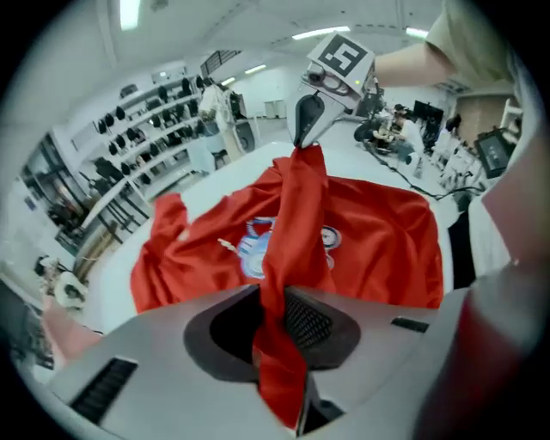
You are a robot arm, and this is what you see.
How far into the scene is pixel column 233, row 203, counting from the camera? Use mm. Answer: 200
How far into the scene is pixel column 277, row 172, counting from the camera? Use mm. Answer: 261
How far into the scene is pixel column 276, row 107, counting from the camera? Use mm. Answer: 4504
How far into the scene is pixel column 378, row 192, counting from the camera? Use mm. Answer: 183
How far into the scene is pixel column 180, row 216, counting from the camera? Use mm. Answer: 249
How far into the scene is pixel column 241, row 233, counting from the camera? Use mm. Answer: 191
